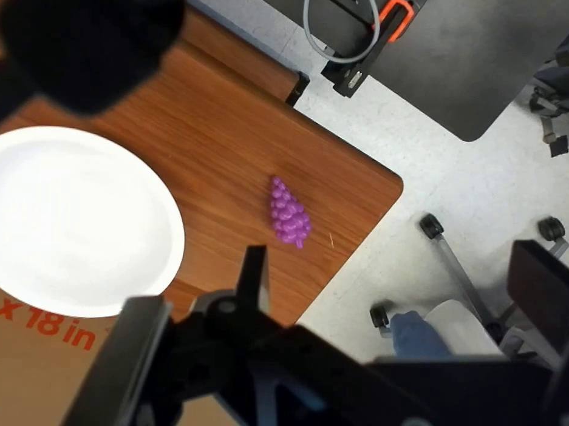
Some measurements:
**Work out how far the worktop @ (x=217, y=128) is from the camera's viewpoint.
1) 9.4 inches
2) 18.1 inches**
2) 18.1 inches

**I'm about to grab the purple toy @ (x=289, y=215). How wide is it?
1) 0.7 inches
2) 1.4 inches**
2) 1.4 inches

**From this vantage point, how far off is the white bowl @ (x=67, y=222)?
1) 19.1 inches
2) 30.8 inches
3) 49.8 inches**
1) 19.1 inches

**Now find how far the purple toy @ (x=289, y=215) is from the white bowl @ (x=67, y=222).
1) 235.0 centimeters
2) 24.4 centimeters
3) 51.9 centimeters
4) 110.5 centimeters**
2) 24.4 centimeters

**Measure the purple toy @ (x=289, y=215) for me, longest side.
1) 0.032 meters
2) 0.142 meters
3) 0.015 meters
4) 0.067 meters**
4) 0.067 meters

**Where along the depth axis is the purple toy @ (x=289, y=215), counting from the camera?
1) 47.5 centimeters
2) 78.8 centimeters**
1) 47.5 centimeters

